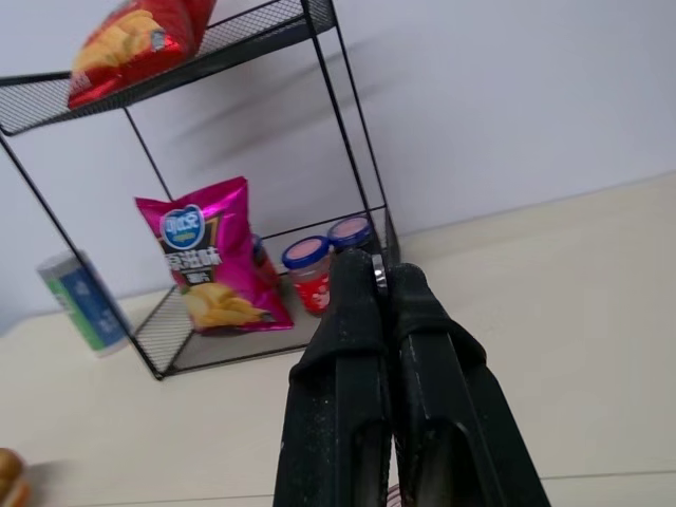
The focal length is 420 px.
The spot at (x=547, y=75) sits 512 mm from the camera.
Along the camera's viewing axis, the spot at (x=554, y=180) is 572 mm out.
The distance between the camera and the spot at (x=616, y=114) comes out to 523 mm.
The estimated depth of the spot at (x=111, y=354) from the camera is 584 mm.
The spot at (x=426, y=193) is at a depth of 598 mm.
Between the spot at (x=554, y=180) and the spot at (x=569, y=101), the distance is 103 mm.
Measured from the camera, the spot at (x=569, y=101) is 523 mm away.
